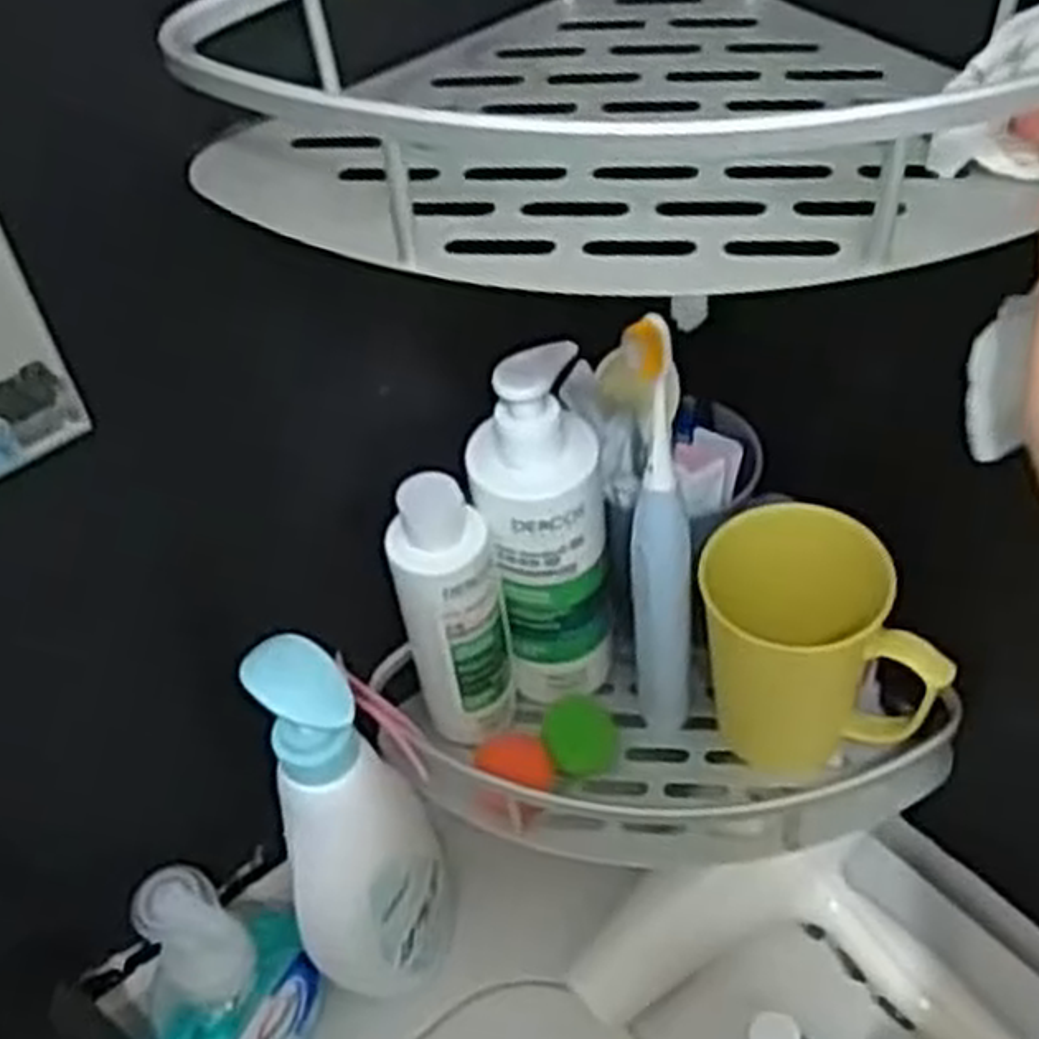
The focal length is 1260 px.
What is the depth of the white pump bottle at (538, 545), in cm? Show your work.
Edges: (511, 354), (591, 693)
Real size ≈ 16.4 cm
Apparent size = √((591 - 511)² + (693 - 354)²) = 348 px
Distance = focal length × real size / apparent size = 1260 × 16.4 / 348 = 59.4 cm
